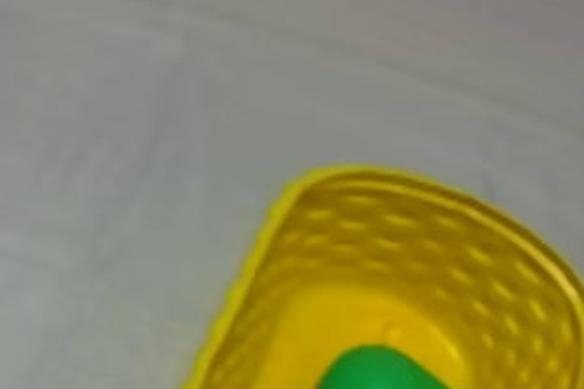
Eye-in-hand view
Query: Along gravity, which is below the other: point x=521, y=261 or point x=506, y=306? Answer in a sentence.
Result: It's point x=506, y=306.
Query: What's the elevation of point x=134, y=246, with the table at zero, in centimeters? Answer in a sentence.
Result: Its height is 0.0 cm.
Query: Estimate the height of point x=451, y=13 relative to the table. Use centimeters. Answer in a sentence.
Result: It's 5.0 cm up.
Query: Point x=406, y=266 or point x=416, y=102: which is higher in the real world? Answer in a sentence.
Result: It's point x=406, y=266.
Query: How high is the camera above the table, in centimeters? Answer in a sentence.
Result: The camera is at 39.2 cm.
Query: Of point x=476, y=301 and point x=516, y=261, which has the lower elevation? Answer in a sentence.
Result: Point x=476, y=301 is lower.
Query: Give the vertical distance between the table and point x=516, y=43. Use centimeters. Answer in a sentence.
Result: It's 4.6 cm up.
